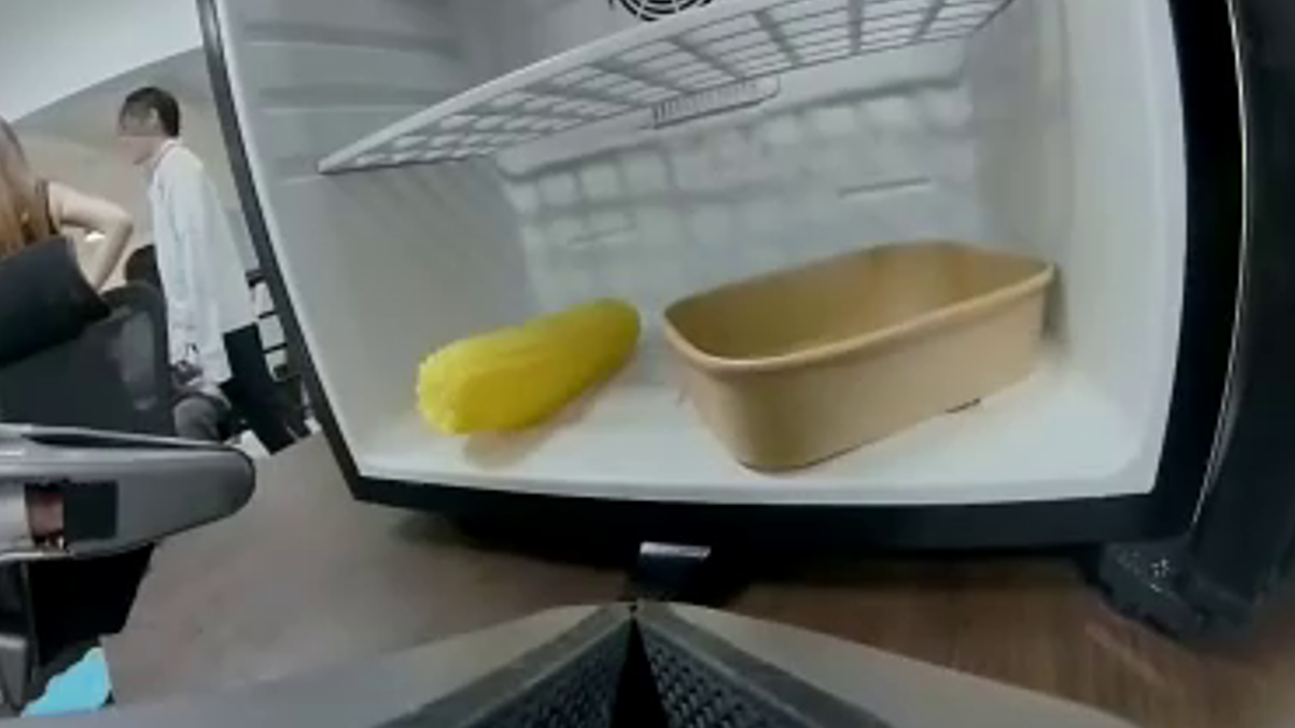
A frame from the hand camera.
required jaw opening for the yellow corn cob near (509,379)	5.1 centimetres
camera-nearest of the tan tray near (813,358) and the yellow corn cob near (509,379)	The tan tray
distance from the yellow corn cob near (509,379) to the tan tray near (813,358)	15.5 centimetres
